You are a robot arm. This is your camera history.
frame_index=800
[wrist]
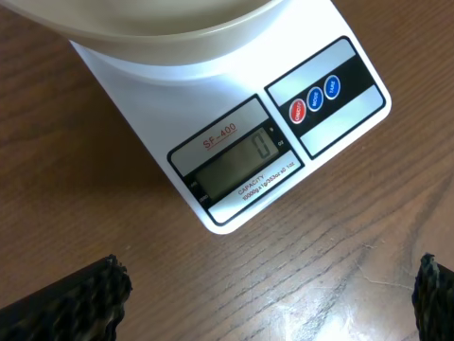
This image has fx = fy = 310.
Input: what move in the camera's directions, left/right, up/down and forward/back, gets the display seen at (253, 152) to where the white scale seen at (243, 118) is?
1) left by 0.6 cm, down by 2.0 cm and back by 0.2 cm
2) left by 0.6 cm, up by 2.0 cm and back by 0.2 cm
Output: 2) left by 0.6 cm, up by 2.0 cm and back by 0.2 cm
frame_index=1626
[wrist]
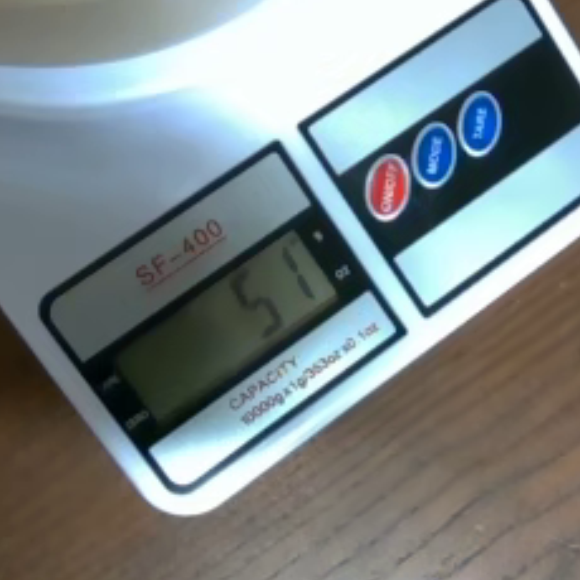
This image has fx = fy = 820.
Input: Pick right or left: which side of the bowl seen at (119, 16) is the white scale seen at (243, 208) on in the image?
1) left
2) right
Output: 2) right
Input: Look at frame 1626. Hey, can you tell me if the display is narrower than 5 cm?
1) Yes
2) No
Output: 1) Yes
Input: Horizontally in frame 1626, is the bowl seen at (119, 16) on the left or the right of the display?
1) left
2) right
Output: 1) left
